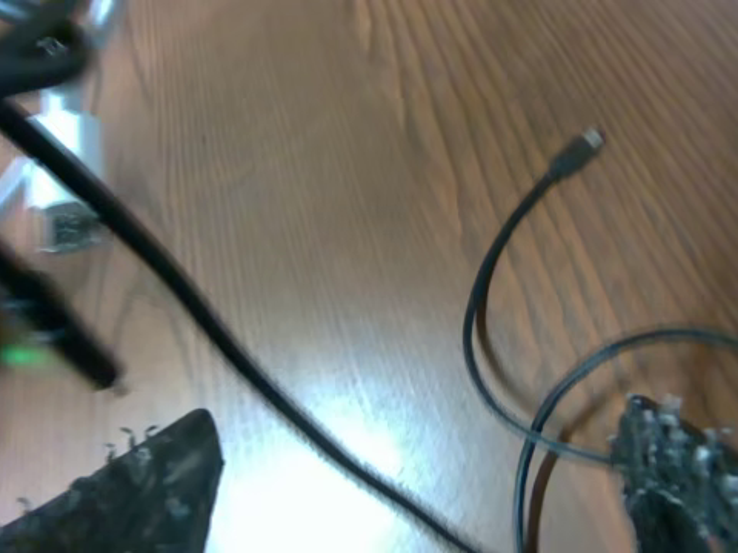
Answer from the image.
The spot at [500, 317] and the spot at [151, 524]: distance? Report lengths in centimeters. Roughly is fine. Don't use digits. Answer: nineteen centimetres
Identify whichever of the spot at [120, 335] and the spot at [111, 469] lies farther from the camera. Answer: the spot at [120, 335]
Depth estimate for the spot at [149, 157], please. Report lengths in centimeters. Roughly is fine. Don't use digits. Answer: forty-one centimetres
Is the camera closer to the spot at [151, 524] than to the spot at [549, 495]? Answer: yes
Which of the spot at [500, 317] or the spot at [340, 168] is the shorter distance from the camera? Answer: the spot at [500, 317]
